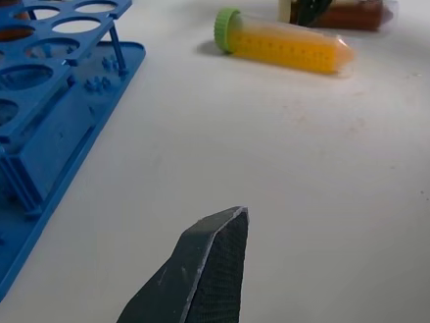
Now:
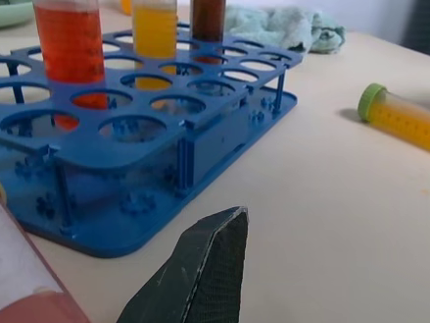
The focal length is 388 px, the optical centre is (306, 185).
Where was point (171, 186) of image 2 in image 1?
[18, 208]
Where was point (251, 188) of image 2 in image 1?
[117, 178]
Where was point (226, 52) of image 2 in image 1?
[33, 14]
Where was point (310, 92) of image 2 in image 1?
[158, 32]
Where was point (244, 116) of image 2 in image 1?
[81, 93]
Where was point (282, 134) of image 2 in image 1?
[138, 97]
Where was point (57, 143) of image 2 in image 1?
out of view
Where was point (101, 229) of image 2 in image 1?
out of view
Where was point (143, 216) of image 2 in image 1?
out of view
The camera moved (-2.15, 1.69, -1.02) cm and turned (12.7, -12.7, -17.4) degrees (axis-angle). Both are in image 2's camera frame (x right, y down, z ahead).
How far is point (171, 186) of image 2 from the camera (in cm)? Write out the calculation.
Match in image 1: (18, 208)
Lens distortion: too large to triangulate
Estimated depth ≈ 20.4 cm
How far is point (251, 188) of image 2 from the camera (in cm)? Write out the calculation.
Match in image 1: (117, 178)
Lens distortion: small
With the camera's turn undone = (117, 178) rotated by (-12.7, 12.7, 17.4) degrees = (210, 221)
Parallax in x = 210 - 251 = -41 px
Pixels from centre = 210 - 306 = -96 px
Depth = (focal length * move right - pixels from centre * move ahead) / parallax = (388 * (-2.15) - (-96) * (-1.02)) / (-41) = (-834.2 - 97.92) / (-41) = -932.12 / (-41) = 22.7 cm
